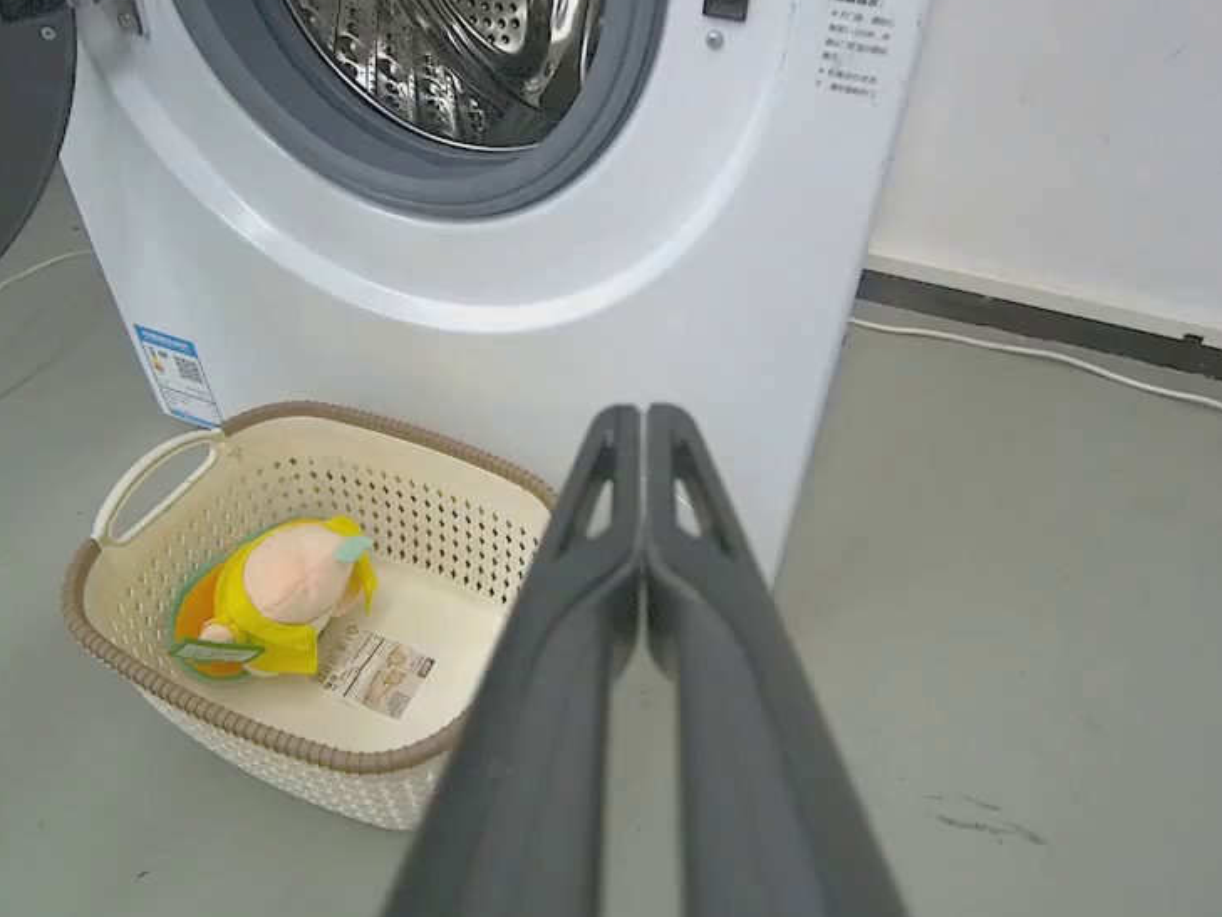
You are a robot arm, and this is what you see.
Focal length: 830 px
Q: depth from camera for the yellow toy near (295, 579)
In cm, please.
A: I'd say 54.4 cm.
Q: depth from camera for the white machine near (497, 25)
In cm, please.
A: I'd say 85.6 cm.
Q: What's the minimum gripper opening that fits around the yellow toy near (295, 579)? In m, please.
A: Best guess: 0.100 m.
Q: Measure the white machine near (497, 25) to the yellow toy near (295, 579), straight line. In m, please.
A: 0.596 m or so.
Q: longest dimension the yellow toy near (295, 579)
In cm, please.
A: Roughly 14.1 cm.
